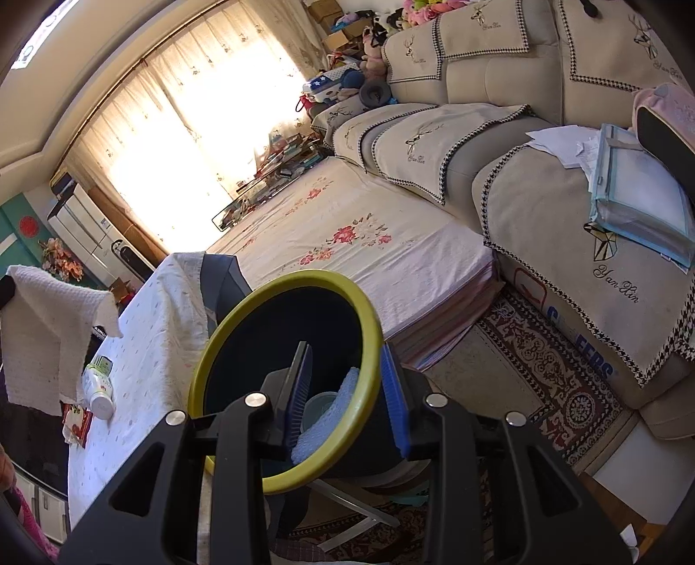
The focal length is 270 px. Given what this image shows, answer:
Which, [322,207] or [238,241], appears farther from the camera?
[238,241]

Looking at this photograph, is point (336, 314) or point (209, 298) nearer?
point (336, 314)

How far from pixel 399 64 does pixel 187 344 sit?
6.481 feet

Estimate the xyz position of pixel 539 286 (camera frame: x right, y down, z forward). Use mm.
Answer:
(546, 6, 608)

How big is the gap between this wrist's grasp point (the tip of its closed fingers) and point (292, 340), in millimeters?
221

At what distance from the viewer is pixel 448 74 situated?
1.026m

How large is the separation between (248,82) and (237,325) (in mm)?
2769

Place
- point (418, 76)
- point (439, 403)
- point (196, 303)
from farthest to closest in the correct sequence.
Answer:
point (418, 76) > point (196, 303) > point (439, 403)

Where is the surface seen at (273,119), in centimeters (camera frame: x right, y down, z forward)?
(-74.4, -169.4, 229.1)

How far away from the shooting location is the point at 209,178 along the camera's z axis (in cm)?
241.3

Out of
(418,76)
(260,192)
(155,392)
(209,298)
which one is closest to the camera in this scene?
(155,392)

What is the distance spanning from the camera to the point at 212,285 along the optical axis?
51.4 cm

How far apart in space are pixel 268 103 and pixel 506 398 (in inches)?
115.87

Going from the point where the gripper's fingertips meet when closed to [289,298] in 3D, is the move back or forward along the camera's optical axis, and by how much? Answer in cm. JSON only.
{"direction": "forward", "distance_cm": 18.3}

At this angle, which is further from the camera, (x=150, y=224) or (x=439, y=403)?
(x=150, y=224)

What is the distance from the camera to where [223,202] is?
2604 mm

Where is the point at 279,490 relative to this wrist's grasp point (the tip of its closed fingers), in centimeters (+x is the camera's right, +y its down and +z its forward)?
(-4.8, 10.9, 1.4)

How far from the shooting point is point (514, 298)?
81.8cm

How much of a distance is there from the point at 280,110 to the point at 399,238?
2.201 meters

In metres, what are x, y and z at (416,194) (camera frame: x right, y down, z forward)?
(0.330, -0.419, 1.170)

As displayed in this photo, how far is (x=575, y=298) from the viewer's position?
416 millimetres

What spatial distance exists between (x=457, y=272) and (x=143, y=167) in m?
3.042

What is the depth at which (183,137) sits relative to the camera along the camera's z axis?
81.09 inches

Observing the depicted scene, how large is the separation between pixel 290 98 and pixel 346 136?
1.311m

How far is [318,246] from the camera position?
129.7 centimetres

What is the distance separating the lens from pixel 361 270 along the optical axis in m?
1.013

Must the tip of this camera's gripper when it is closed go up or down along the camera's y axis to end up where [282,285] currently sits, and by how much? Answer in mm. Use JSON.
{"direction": "up", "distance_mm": 36}
